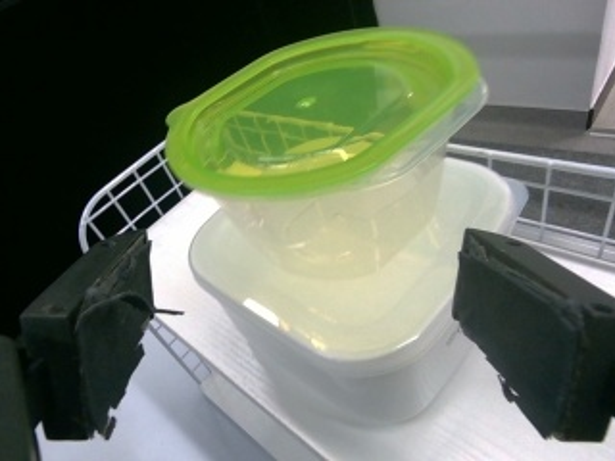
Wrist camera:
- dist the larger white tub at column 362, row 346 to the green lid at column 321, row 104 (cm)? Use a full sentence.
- In the real scene, the larger white tub at column 362, row 346 and the green lid at column 321, row 104 are separated by 10.5 cm, point to point.
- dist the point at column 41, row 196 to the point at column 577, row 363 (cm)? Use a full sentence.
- In the real scene, the point at column 41, row 196 and the point at column 577, row 363 are separated by 118.8 cm, point to point.
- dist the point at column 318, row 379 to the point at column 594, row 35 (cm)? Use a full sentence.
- In the real scene, the point at column 318, row 379 and the point at column 594, row 35 are separated by 167.3 cm, point to point.
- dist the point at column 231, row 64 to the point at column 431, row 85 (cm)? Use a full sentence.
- In the real scene, the point at column 231, row 64 and the point at column 431, row 85 are separated by 125.0 cm, point to point.
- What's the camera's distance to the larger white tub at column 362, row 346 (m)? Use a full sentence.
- In camera coordinates, the larger white tub at column 362, row 346 has a depth of 0.140 m.
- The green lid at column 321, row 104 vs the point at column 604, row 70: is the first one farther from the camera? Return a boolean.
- false
